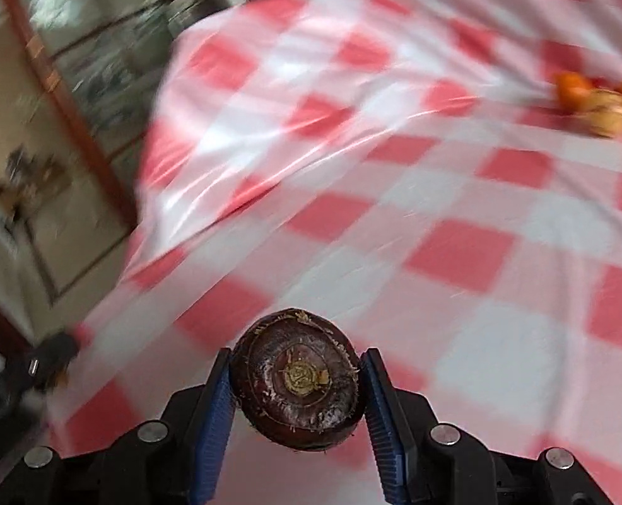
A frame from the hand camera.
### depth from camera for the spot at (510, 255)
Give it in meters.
The spot at (510, 255) sits about 0.207 m away.

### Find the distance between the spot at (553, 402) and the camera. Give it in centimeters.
Roughly 13.4 cm from the viewpoint.

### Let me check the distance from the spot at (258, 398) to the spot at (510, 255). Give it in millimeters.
Straight line: 173 mm.

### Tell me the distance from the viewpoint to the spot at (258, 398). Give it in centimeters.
It's 10.1 cm away.

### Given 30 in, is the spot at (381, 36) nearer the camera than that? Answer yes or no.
yes

